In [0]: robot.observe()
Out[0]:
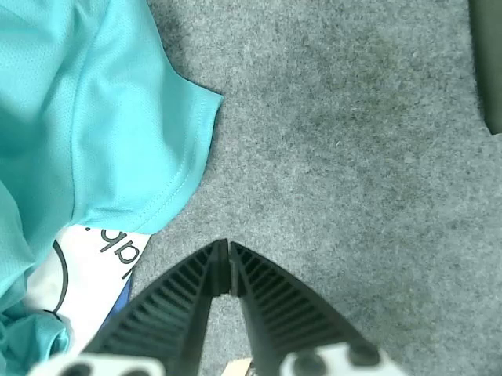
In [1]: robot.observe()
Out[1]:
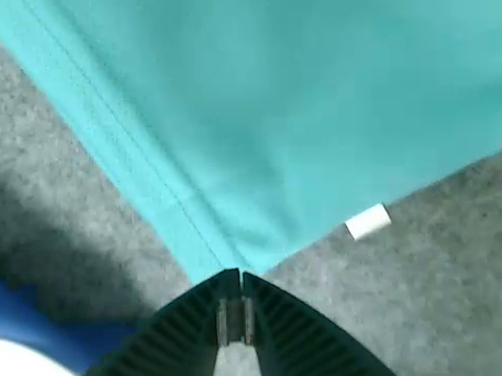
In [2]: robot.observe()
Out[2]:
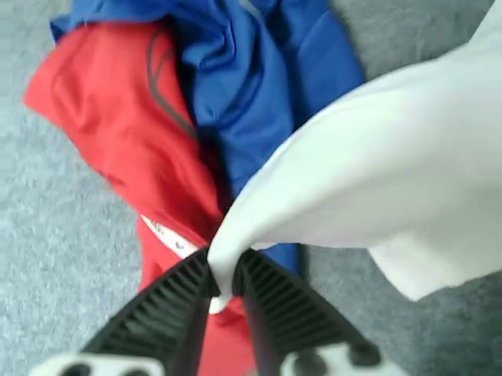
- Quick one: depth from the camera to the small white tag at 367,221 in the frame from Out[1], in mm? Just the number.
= 168
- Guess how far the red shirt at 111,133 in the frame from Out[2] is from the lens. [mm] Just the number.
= 197
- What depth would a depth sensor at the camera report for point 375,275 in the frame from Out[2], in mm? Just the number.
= 217
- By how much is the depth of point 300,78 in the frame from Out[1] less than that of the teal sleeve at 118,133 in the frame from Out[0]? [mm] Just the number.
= 44
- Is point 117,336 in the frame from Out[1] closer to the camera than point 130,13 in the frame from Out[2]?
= yes
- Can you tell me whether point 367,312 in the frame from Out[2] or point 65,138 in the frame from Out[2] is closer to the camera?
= point 367,312 in the frame from Out[2]
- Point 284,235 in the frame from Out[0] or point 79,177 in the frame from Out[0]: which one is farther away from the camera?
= point 284,235 in the frame from Out[0]
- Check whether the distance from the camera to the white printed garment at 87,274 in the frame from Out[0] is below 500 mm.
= yes
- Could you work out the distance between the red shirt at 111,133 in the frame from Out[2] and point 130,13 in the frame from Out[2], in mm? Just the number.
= 68
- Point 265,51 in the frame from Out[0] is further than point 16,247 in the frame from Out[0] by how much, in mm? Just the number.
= 71
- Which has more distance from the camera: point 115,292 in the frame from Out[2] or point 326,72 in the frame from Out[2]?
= point 115,292 in the frame from Out[2]
